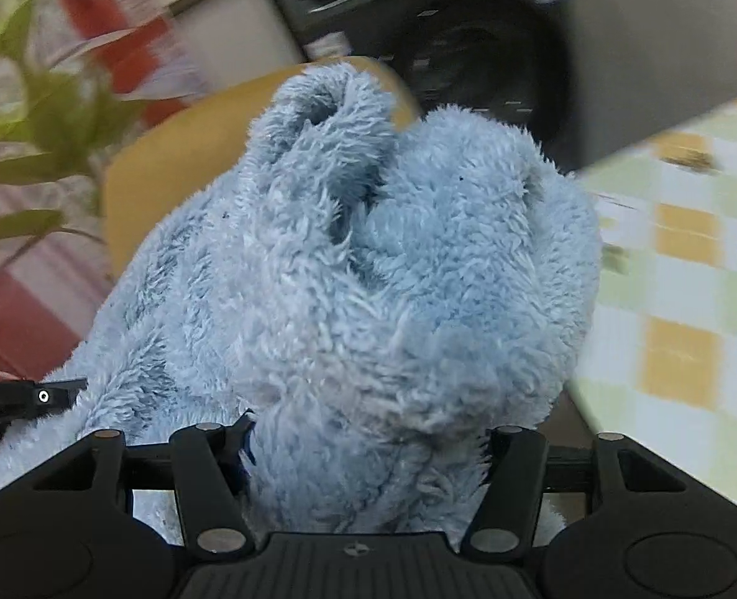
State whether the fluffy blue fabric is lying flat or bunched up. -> The fluffy blue fabric is bunched up.
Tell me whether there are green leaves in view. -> Yes, on the left.
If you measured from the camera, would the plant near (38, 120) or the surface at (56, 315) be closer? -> The plant near (38, 120)
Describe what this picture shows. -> A black gripper is at a fluffy light blue cloth, with a yellow chair back, a leafy plant, a dark appliance and a checkered surface blurred in the background.
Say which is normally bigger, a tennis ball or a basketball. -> A basketball.
